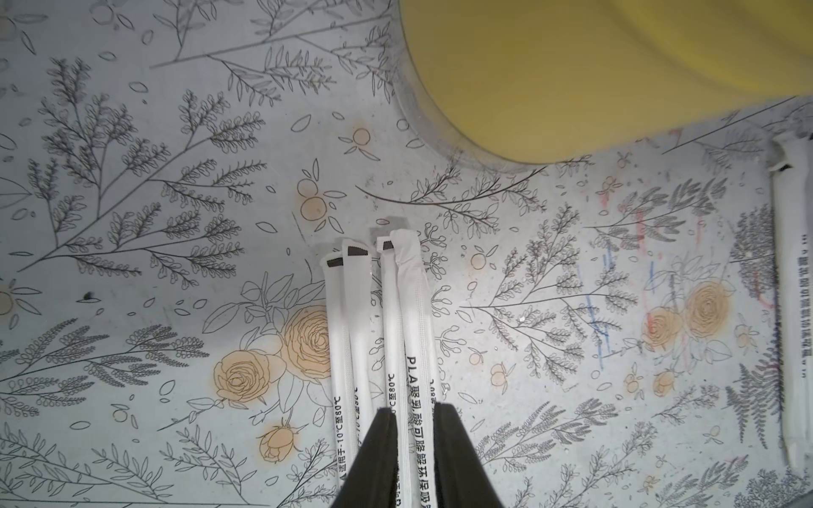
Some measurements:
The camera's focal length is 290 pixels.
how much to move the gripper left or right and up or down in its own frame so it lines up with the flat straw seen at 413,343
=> 0.1 centimeters right and 2.3 centimeters down.
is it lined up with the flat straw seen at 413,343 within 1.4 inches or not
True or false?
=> true
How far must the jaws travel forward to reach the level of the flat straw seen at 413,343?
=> Approx. 5.8 centimeters.
